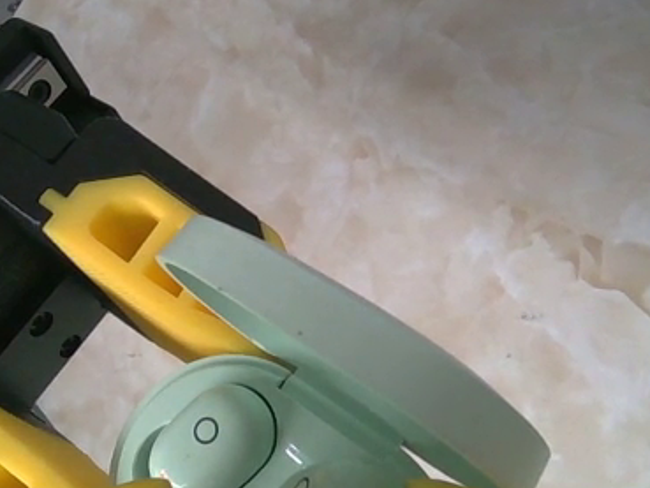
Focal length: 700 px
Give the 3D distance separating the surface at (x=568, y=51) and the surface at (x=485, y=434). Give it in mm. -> ~307 mm
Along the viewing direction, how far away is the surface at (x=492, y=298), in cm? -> ~33.8 cm
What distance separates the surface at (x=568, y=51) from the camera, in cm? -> ~34.8 cm
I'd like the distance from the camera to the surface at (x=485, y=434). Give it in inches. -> ~3.3 in
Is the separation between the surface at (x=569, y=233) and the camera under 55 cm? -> Yep
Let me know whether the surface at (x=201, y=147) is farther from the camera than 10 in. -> Yep
